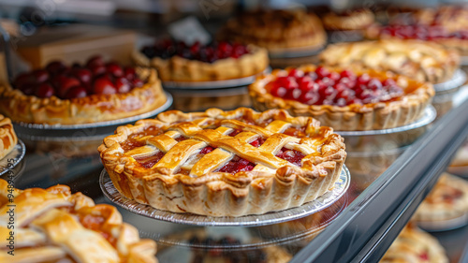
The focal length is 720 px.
<question>Estimate the distance between the camera and the spot at x=124, y=42.
A) 73.4 cm
B) 121.6 cm
C) 44.3 cm</question>
<answer>B</answer>
<question>Looking at this photo, what's the depth of the berry tart at x=224, y=162?
A) 42.5 cm
B) 67.8 cm</question>
<answer>B</answer>
<question>How far does the camera sit from the aluminum pie tin at x=228, y=220?
A) 115.8 cm
B) 64.1 cm</question>
<answer>B</answer>
<question>So how far away from us is the spot at x=3, y=144 in this picture?
A) 145.8 cm
B) 103.7 cm
C) 73.7 cm</question>
<answer>C</answer>
<question>Report the point-to-point distance between the aluminum pie tin at x=228, y=220 and the price tag at x=189, y=31.
A) 322.1 cm
B) 118.2 cm
C) 195.2 cm
D) 71.6 cm</question>
<answer>D</answer>
<question>Seen from the camera, which is farther off, the price tag at x=189, y=31 or the spot at x=180, y=217?
A) the spot at x=180, y=217
B) the price tag at x=189, y=31</question>
<answer>B</answer>
<question>Give me the depth of the spot at x=155, y=148.
A) 33.5 cm
B) 7.4 cm
C) 71.2 cm
D) 15.8 cm</question>
<answer>C</answer>
